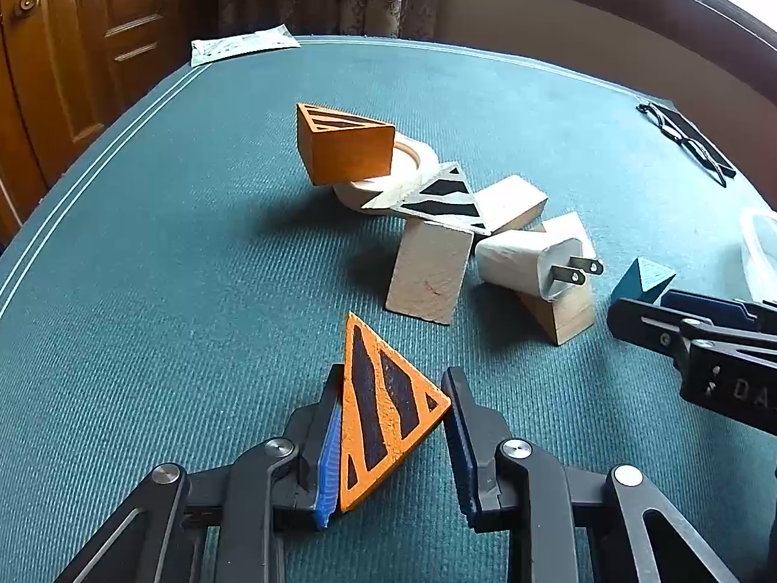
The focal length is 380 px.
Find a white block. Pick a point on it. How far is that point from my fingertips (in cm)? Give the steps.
Where the fingertips would meet: at (394, 376), depth ~ 13.1 cm
White block: at (432, 256), depth ~ 15.9 cm
Forward = object depth - fingertip depth = 15.9 - 13.1 = 2.8 cm
Right of the fingertips ~ 1.6 cm
Down from the fingertips ~ -4.4 cm
Distance = sqrt(forward**2 + right**2 + down**2) = sqrt(2.8**2 + 1.6**2 + (-4.4)**2) = 5.5 cm
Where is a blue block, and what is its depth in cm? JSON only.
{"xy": [644, 281], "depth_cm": 15.0}
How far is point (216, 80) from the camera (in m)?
0.334
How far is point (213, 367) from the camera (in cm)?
13.6
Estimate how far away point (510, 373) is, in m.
0.147
